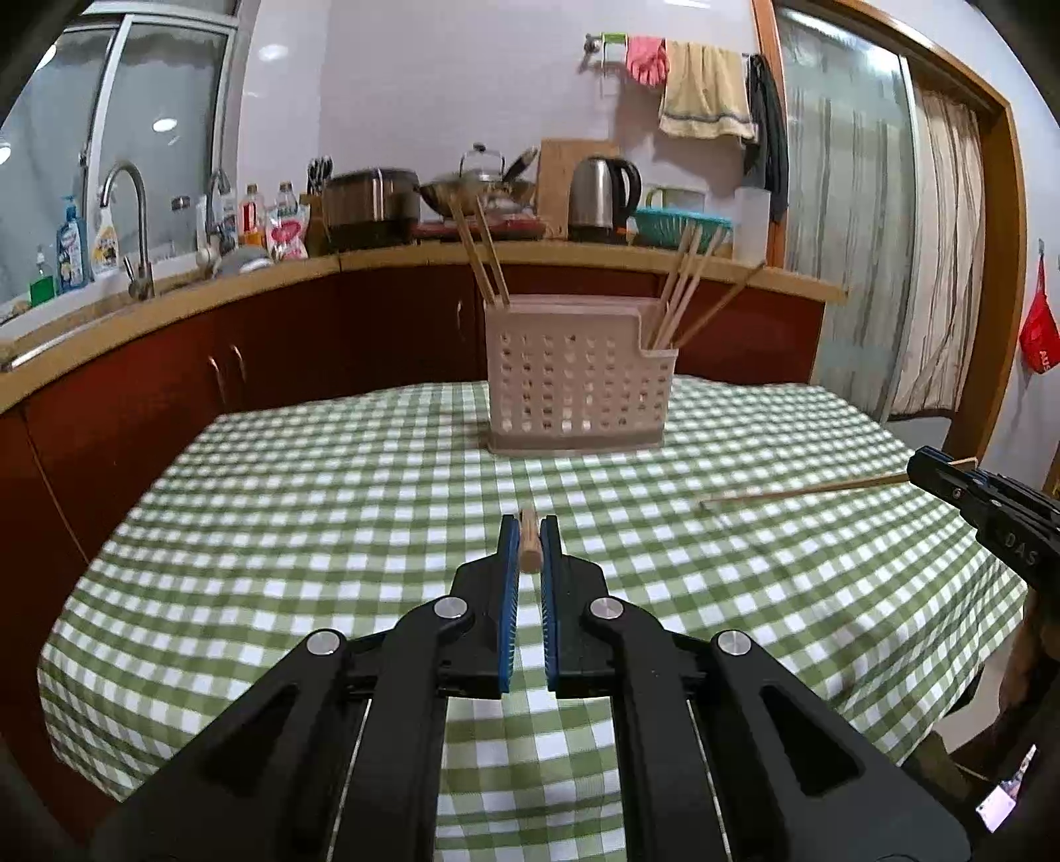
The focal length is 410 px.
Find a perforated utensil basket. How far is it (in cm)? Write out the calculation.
Position in the image: (576, 381)
Edge pixels: (488, 375), (673, 371)
Size in pixels = sqrt((673 - 488)^2 + (375 - 371)^2) = 185 px
Physical size ≈ 18.0 cm
Depth = focal length * physical size / size in pixels = 410 * 18.0 / 185 = 39.9 cm
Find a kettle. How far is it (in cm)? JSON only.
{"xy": [601, 201], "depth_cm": 86.3}
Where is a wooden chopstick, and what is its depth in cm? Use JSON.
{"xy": [480, 274], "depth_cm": 32.2}
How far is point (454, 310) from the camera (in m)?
0.854
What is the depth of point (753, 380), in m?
0.770
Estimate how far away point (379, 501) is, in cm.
33.4
